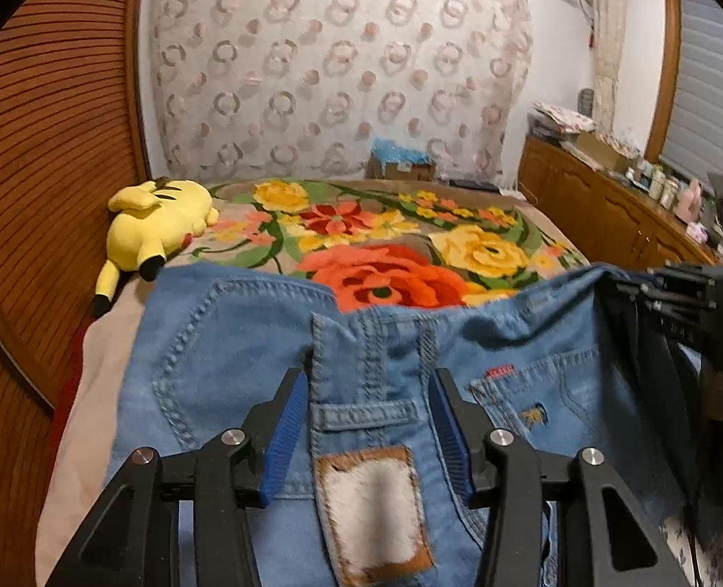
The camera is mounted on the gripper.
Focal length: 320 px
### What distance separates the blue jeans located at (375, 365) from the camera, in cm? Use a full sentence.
From the lens, the blue jeans located at (375, 365) is about 16.3 centimetres away.

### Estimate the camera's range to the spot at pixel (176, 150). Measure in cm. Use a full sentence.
The spot at pixel (176, 150) sits 151.9 centimetres from the camera.

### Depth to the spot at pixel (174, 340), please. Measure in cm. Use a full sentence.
Measured from the camera, the spot at pixel (174, 340) is 16.0 centimetres away.

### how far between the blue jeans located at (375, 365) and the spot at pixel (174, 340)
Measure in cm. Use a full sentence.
The distance separating the blue jeans located at (375, 365) and the spot at pixel (174, 340) is roughly 11.6 centimetres.

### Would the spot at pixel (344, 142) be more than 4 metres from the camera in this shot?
no

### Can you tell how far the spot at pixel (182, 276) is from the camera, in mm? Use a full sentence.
The spot at pixel (182, 276) appears at a camera distance of 187 millimetres.

